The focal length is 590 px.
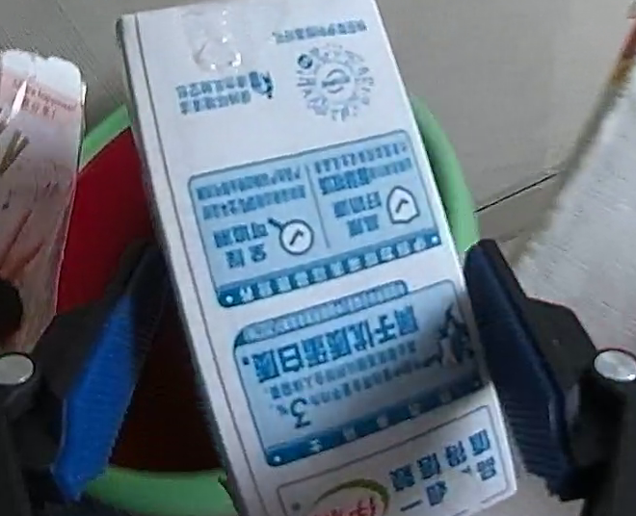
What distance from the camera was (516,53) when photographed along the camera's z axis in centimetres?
45.8

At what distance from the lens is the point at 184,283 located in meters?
0.096

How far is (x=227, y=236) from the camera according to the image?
0.098m

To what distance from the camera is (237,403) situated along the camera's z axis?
0.099m

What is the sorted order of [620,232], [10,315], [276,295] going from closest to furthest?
[276,295] < [10,315] < [620,232]

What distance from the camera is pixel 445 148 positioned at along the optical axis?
25.0cm

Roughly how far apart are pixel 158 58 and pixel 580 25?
46.8 centimetres

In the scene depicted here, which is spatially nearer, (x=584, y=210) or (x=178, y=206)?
(x=178, y=206)

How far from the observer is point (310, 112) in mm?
102

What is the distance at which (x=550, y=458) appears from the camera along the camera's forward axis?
0.260ft

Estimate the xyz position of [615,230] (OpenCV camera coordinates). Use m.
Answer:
(0.132, -0.006, 0.243)

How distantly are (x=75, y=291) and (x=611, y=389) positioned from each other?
32.6 centimetres

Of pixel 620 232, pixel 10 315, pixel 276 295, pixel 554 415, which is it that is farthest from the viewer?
pixel 620 232

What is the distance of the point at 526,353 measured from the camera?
90 millimetres

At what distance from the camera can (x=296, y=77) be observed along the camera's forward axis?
3.97 inches

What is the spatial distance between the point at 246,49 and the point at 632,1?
49.3 cm

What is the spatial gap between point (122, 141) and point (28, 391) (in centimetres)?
28.4

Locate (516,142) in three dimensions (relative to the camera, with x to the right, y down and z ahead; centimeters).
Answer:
(20.1, -11.0, 57.1)

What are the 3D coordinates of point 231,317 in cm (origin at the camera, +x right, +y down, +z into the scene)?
(-1.4, 1.0, 9.8)

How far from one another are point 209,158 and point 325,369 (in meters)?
0.041

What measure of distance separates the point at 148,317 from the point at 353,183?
0.155ft

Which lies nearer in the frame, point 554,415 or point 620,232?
point 554,415

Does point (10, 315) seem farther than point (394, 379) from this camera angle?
Yes
